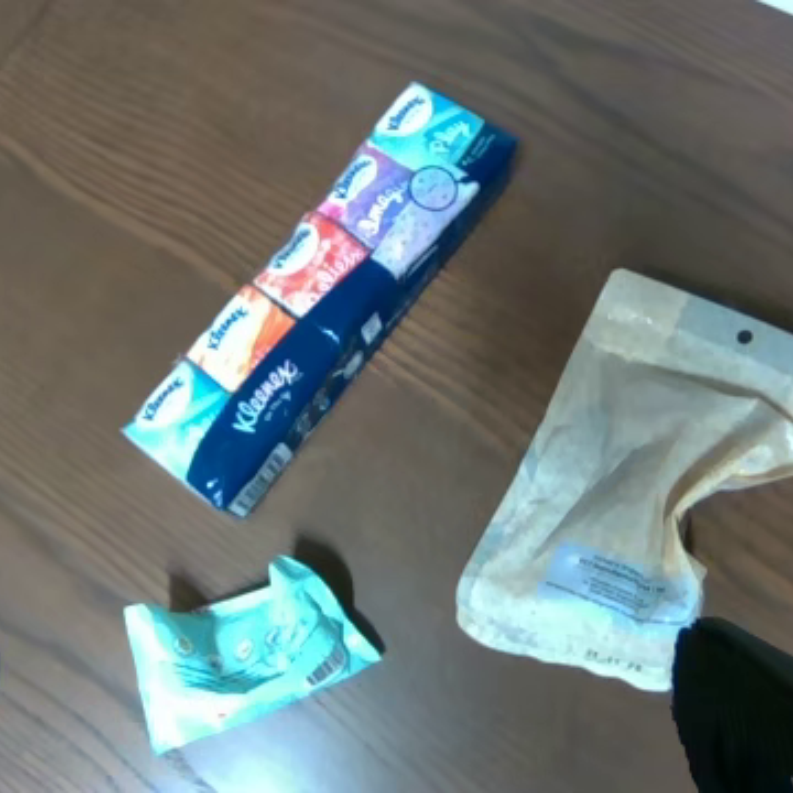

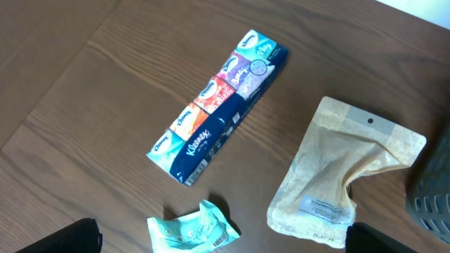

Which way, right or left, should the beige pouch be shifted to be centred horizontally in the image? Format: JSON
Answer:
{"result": "left"}
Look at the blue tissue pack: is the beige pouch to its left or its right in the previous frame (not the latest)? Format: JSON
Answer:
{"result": "right"}
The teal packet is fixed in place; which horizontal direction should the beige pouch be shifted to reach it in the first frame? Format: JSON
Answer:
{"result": "left"}
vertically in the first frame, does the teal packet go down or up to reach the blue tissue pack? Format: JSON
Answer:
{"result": "up"}
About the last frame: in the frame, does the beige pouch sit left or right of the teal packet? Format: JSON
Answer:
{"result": "right"}
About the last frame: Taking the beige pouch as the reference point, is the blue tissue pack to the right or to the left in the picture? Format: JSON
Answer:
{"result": "left"}
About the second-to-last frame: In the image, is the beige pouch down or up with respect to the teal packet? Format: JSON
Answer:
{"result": "up"}
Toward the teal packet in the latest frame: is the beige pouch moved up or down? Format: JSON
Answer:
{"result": "down"}
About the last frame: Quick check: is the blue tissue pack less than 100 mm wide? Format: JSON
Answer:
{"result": true}
